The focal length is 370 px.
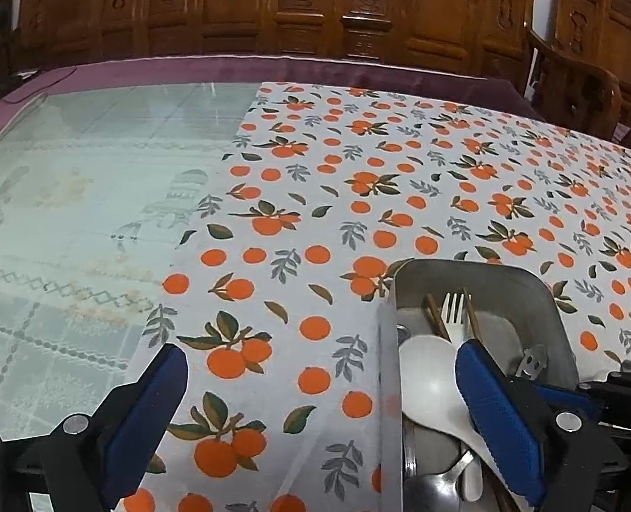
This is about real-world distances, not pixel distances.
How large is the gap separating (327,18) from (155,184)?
1.00 metres

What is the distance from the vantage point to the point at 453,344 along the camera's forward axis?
250 millimetres

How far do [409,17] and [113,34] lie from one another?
109.6 cm

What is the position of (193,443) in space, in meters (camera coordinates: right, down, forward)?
(-0.076, 0.117, 0.202)

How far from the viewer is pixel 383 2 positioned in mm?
1016

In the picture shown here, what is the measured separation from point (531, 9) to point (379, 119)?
3.420ft

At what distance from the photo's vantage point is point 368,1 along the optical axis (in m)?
1.02

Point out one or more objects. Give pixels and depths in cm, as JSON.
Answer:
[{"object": "metal spoon", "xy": [430, 500], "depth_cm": 17.3}, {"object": "tray", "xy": [475, 276], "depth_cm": 25.5}]

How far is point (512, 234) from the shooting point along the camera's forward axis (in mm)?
358

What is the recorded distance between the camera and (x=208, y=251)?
0.32 metres

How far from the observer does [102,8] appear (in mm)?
1038

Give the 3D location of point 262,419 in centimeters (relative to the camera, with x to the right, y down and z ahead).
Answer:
(-3.3, 10.3, 21.8)

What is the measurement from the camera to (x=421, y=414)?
0.670ft

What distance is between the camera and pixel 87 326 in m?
0.26

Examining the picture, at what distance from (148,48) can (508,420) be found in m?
1.48

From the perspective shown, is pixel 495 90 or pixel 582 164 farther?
pixel 495 90

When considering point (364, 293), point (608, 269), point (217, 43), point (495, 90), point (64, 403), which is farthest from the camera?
point (217, 43)

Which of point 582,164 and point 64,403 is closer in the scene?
point 64,403
